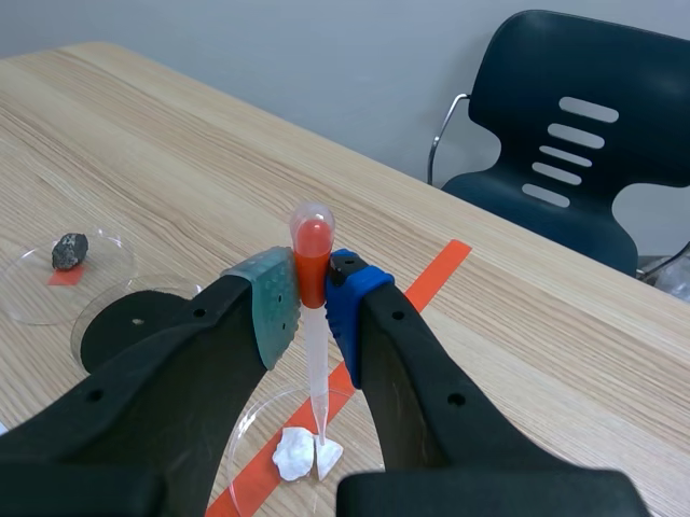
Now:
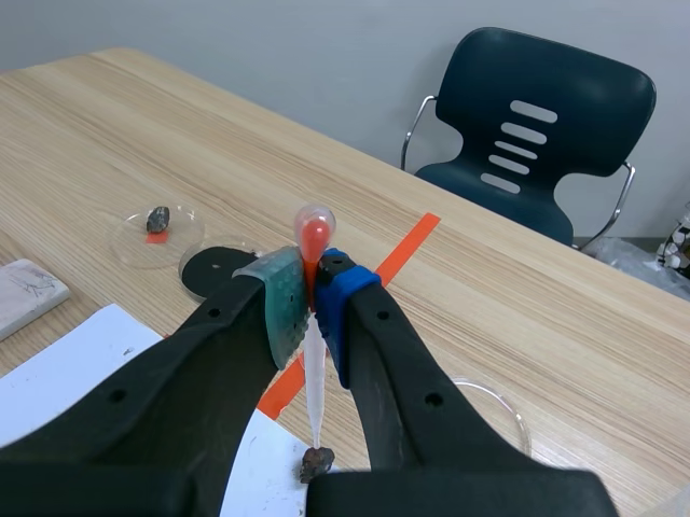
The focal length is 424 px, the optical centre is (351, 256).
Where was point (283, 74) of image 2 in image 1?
[293, 74]
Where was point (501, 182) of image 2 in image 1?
[547, 194]
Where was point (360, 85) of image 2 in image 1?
[381, 84]
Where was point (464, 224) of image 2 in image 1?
[505, 256]
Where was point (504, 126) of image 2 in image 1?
[551, 128]
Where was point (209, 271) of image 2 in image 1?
[126, 328]
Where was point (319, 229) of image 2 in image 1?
moved
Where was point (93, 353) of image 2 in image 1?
out of view
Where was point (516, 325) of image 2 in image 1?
[591, 424]
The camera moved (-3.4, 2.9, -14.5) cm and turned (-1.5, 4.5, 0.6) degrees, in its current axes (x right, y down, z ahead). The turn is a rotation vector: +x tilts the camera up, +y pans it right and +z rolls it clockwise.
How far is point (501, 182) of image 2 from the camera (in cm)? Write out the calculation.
In image 1: (547, 194)
Lens distortion: small
Without the rotation = (547, 194) rotated by (1.5, -4.5, -0.6) degrees = (508, 183)
Parallax in x = 508 − 501 = 7 px, too small to triangulate
Depth by eye ≈ 115.2 cm
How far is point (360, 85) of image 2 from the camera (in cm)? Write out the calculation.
In image 1: (381, 84)
Lens distortion: small
Without the rotation = (381, 84) rotated by (1.5, -4.5, -0.6) degrees = (346, 71)
Parallax in x = 346 − 360 = -14 px
Pixels from centre = 346 − 351 = -5 px
Depth = (focal length × move right − pixels from centre × move ahead) / parallax = (424 × (-3.4) − (-5) × (-14.5)) / (-14) = (-1441.6 − 72.5) / (-14) = -1514.1 / (-14) = 108.1 cm
